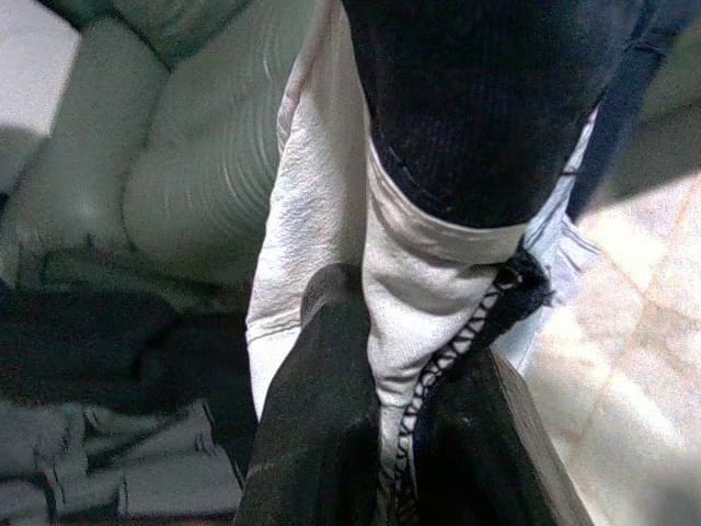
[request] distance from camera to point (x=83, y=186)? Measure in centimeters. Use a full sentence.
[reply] From where the picture was taken, point (x=83, y=186) is about 83.7 centimeters away.
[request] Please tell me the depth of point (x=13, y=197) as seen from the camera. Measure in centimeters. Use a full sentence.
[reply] From where the picture was taken, point (x=13, y=197) is about 96.9 centimeters away.
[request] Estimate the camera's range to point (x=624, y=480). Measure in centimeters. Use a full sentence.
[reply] In camera coordinates, point (x=624, y=480) has a depth of 64.4 centimeters.
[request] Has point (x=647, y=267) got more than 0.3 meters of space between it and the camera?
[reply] Yep
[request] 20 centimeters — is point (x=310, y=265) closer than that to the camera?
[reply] Yep
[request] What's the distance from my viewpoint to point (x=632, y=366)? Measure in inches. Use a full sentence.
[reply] From the lens, point (x=632, y=366) is about 26.5 inches away.
